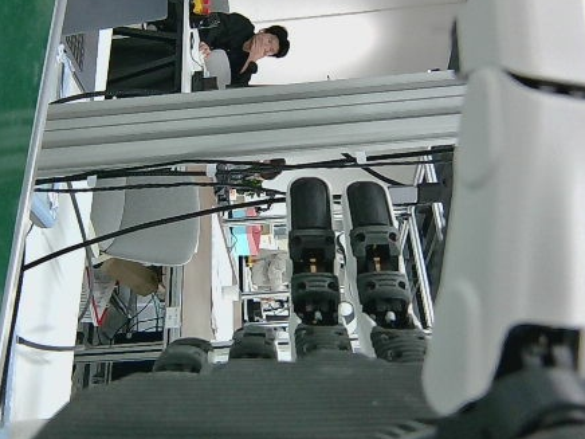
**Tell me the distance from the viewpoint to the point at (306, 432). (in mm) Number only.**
100

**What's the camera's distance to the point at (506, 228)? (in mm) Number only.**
96

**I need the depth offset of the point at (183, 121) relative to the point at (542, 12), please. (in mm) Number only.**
418

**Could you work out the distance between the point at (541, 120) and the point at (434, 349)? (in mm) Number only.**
40

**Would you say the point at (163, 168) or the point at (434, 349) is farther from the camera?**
point at (163, 168)

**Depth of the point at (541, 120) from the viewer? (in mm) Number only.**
96

